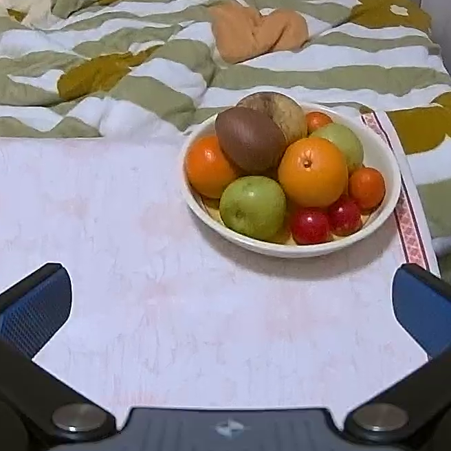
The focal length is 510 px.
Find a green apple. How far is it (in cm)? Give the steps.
Pixel: (253, 203)
Edges: (222, 195), (285, 216)
Apparent size = √((285 − 222)² + (216 − 195)²) = 66 px
Physical size ≈ 5.3 cm
Depth = focal length × physical size / apparent size = 510 × 5.3 / 66 = 41.0 cm
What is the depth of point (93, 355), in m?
0.344
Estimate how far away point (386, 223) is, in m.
0.443
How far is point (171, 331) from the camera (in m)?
0.364
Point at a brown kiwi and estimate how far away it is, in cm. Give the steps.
Pixel: (253, 141)
Edges: (222, 111), (276, 164)
Apparent size = √((276 − 222)² + (164 − 111)²) = 76 px
Physical size ≈ 6.3 cm
Depth = focal length × physical size / apparent size = 510 × 6.3 / 76 = 42.3 cm
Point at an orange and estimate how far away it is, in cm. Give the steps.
Pixel: (314, 166)
Edges: (313, 137), (313, 207)
Apparent size = 207 − 137 = 70 px
Physical size ≈ 5.7 cm
Depth = focal length × physical size / apparent size = 510 × 5.7 / 70 = 41.5 cm
